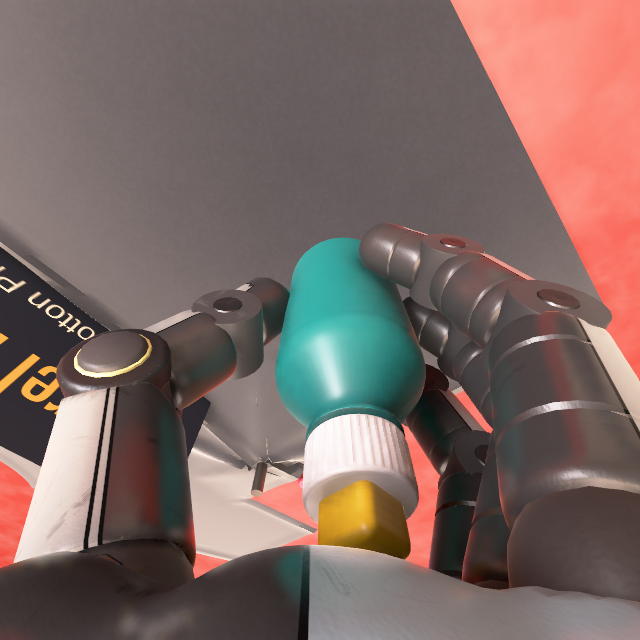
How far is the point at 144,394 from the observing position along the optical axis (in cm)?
8.9

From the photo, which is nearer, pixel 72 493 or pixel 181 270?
pixel 72 493

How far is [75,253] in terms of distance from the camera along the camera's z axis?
1.210 ft

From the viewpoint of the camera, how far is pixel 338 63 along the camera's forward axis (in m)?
0.273

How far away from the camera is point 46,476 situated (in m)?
0.071

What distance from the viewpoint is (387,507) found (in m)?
0.076

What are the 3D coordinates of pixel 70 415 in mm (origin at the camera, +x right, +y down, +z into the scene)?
(-58, 22, 82)

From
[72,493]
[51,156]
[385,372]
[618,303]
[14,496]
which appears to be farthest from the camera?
[14,496]

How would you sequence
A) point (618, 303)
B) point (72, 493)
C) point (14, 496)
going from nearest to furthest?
point (72, 493) < point (618, 303) < point (14, 496)

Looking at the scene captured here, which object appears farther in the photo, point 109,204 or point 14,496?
point 14,496

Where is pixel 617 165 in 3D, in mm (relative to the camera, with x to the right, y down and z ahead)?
(259, -134, 304)

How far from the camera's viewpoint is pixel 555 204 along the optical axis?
323mm

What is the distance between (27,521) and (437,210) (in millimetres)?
342

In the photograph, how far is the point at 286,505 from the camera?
0.611 m

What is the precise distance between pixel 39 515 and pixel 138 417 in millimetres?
24

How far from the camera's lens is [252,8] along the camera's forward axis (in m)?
0.257

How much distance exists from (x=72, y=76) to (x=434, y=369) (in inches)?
14.14

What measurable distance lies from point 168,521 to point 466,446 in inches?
3.83

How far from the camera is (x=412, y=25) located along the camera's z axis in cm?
25.9

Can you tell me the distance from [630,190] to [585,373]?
366 mm

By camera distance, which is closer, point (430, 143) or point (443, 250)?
point (443, 250)

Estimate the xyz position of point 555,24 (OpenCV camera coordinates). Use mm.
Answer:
(173, -217, 256)

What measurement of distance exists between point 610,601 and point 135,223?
1.309 ft
